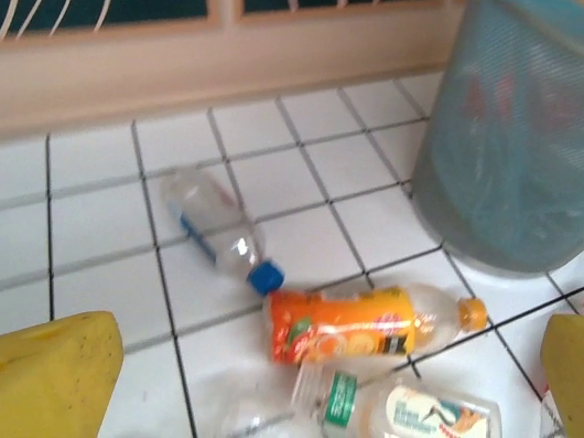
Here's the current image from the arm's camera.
If this photo were rotated a quarter turn counterclockwise, would the orange-label bottle at (355, 326) end up above or below the blue-capped bottle at (217, 228)?
Answer:
above
Would the bin at (548, 140) have to move rightward in the picture to reach its centre?
Answer:
no
If a robot mixed up left and right and fetched what it thought was the left one of the green-and-white label bottle at (415, 410) and the blue-capped bottle at (217, 228) in this image, which would it bring, the blue-capped bottle at (217, 228) or the green-and-white label bottle at (415, 410)?
Answer:
the green-and-white label bottle
During a right-to-left gripper sweep in the camera's view, is the green-and-white label bottle at (415, 410) reached after or before the gripper's present spot?
Answer:
before
Which half of the frame is the better place to drop a tool that must not touch the part of the bin at (548, 140), right or left?
Answer:
left
